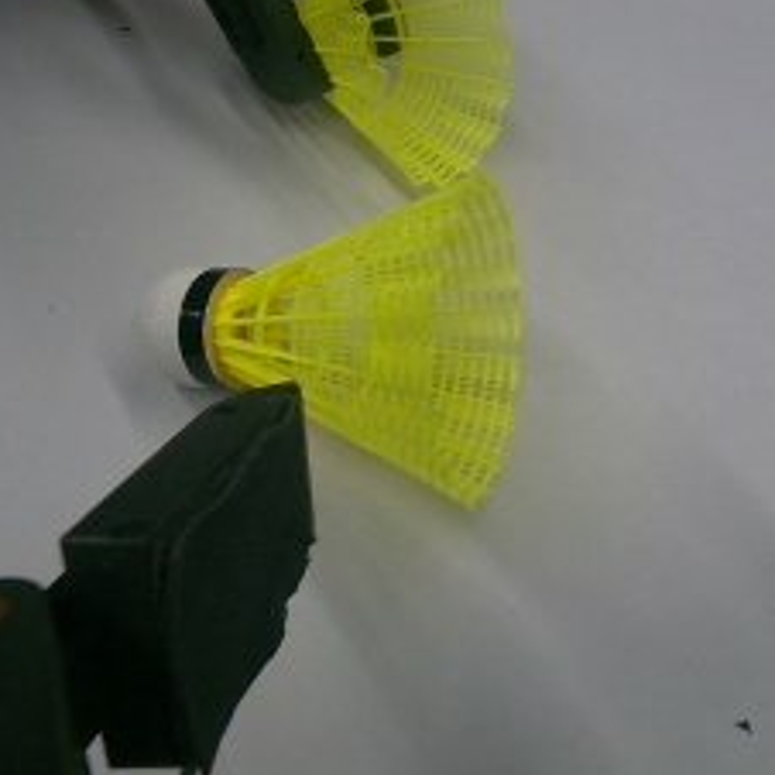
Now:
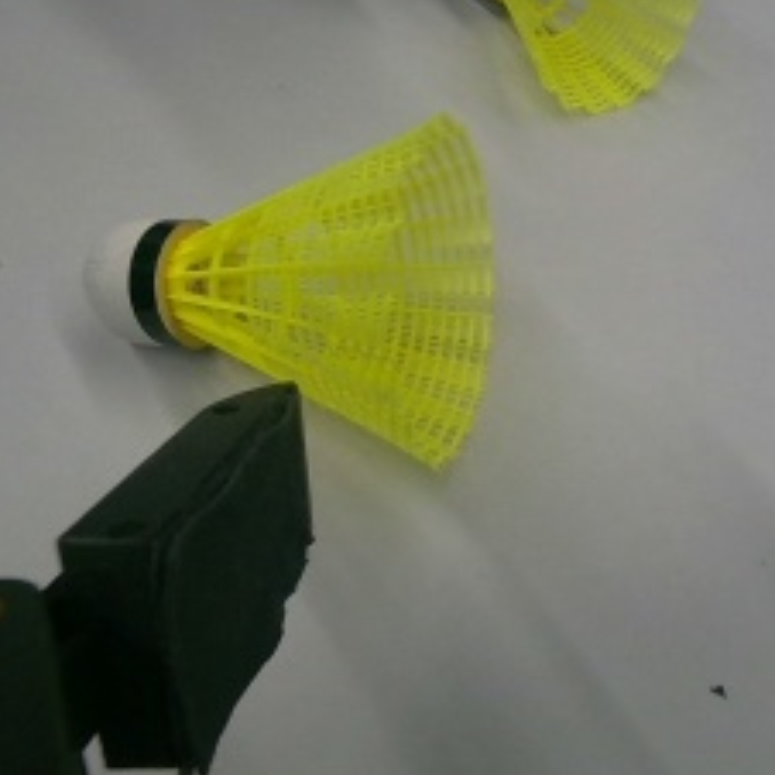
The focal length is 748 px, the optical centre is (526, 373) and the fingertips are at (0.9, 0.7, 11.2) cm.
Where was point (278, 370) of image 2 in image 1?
[320, 413]
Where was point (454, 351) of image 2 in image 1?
[484, 391]
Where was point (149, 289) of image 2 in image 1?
[196, 335]
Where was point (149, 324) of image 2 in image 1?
[195, 366]
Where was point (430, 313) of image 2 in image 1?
[461, 355]
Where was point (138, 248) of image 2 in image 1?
[188, 295]
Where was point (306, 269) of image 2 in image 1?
[347, 317]
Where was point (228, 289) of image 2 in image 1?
[271, 336]
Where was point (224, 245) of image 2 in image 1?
[269, 294]
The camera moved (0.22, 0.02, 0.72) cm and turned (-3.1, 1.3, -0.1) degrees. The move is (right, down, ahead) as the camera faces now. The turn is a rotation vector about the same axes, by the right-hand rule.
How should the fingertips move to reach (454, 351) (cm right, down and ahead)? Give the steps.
Match in image 1: (484, 391)
Lens distortion: small
With the camera's turn undone = (484, 391) rotated by (3.1, -1.3, 0.1) degrees = (467, 350)
Shift in x = 467 - 454 = 13 px
Pixels from centre = 467 - 526 = -59 px
Depth = (focal length * move right - pixels from centre * move ahead) / shift = (748 * 0.22 - (-59) * 0.72) / 13 = (164.56 - (-42.48)) / 13 = 207.04 / 13 = 15.9 cm
Right of the camera = (x - centre x) * depth / focal length = (454 - 526) * 15.9 / 748 = -1.5 cm
Down from the camera = (y - centre y) * depth / focal length = (351 - 373) * 15.9 / 748 = -0.5 cm
Offset = (right, down, depth) - fingertips = (-1.5, -0.5, 15.9) - (0.9, 0.7, 11.2) = (-2.4, -1.2, 4.7) cm
Between the fingers? no
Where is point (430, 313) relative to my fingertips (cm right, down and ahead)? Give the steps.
Match in image 1: (461, 355)
Lens distortion: small
With the camera's turn undone = (461, 355) rotated by (3.1, -1.3, 0.1) degrees = (444, 314)
Shift in x = 444 - 430 = 14 px
Pixels from centre = 444 - 526 = -82 px
Depth = (focal length * move right - pixels from centre * move ahead) / shift = (748 * 0.22 - (-82) * 0.72) / 14 = (164.56 - (-59.04)) / 14 = 223.6 / 14 = 16.0 cm
Right of the camera = (x - centre x) * depth / focal length = (430 - 526) * 16.0 / 748 = -2.1 cm
Down from the camera = (y - centre y) * depth / focal length = (313 - 373) * 16.0 / 748 = -1.3 cm
Offset = (right, down, depth) - fingertips = (-2.1, -1.3, 16.0) - (0.9, 0.7, 11.2) = (-3.0, -2.0, 4.8) cm
Between the fingers? no
